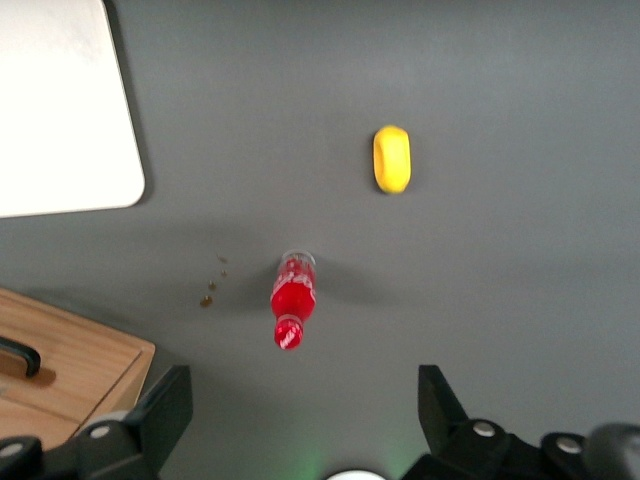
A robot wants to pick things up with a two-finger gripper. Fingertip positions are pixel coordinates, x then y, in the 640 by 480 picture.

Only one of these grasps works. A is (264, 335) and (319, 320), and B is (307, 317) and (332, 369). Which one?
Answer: A

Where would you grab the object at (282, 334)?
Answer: [[266, 314], [314, 319]]

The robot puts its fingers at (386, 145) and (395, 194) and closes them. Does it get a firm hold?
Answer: No

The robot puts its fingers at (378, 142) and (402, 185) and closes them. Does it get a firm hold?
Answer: No

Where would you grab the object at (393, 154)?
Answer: [[366, 161], [413, 157]]

